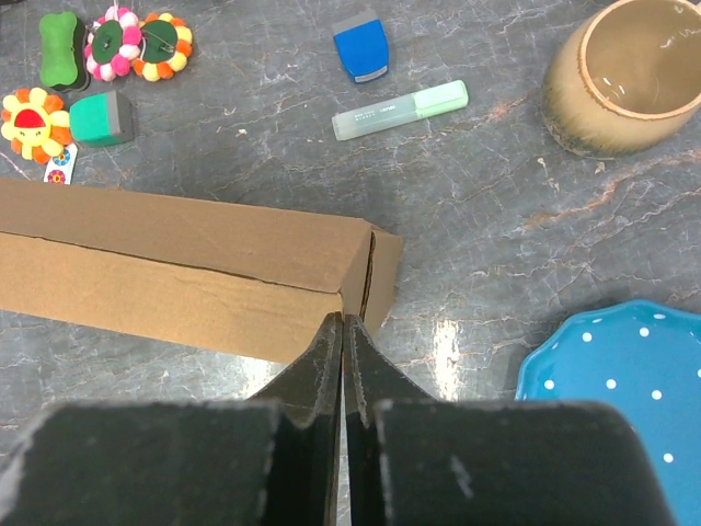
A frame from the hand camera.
est. distance point x=173, y=21 to point x=301, y=327 (millimetres): 379
point x=119, y=52 distance to camera (millimetres): 391
point x=584, y=295 depth (millimetres): 350
measured depth of point x=173, y=21 (millimetres): 399
